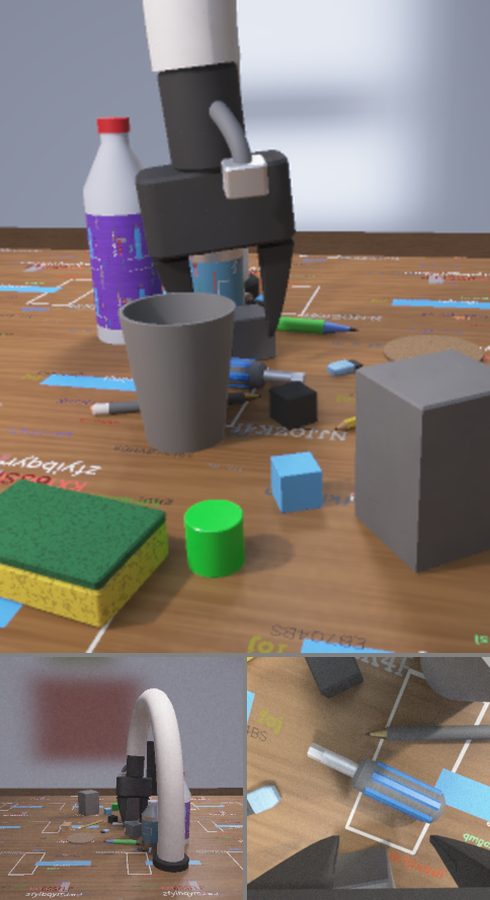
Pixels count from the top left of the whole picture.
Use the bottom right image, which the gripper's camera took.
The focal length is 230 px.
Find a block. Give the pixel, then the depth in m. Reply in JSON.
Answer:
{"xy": [364, 870], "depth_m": 0.150}

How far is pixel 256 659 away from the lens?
15.1cm

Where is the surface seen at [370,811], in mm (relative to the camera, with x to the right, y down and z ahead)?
(1, 24, 170)

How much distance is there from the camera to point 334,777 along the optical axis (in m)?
0.17

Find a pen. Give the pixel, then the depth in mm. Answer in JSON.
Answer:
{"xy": [476, 732], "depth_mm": 147}

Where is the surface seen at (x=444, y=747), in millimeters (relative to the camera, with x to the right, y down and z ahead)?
(51, -21, 159)

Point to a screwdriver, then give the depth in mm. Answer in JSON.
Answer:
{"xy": [386, 785], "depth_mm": 142}

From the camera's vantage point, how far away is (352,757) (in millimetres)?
162

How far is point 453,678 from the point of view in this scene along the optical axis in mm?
94

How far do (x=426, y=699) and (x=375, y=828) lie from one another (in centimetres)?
9.6

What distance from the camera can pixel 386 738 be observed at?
0.498 feet

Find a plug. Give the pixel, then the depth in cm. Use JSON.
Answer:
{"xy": [259, 800], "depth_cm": 16.3}

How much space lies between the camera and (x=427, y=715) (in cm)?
15.5

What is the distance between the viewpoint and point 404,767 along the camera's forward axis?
6.41 inches

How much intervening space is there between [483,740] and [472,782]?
29mm

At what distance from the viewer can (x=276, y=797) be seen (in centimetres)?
16.3

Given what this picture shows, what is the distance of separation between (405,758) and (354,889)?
0.405 feet
